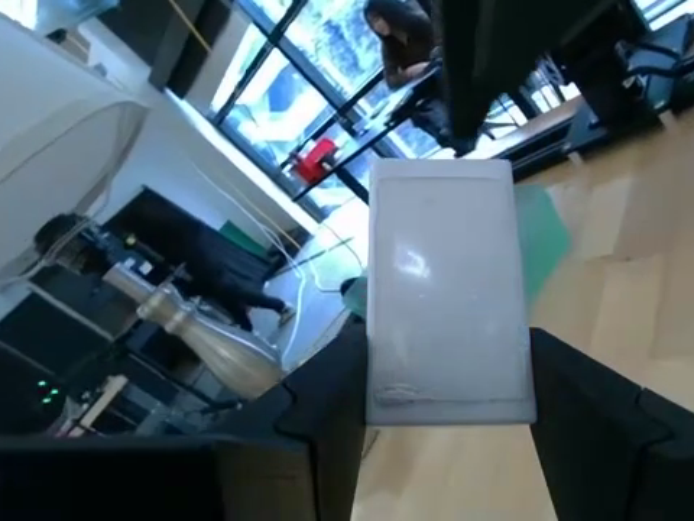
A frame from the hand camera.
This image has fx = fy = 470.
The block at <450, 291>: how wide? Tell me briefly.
About 3.4 centimeters.
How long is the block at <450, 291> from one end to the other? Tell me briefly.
Around 6.1 centimeters long.
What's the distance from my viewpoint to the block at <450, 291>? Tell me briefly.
Close to 10.1 centimeters.
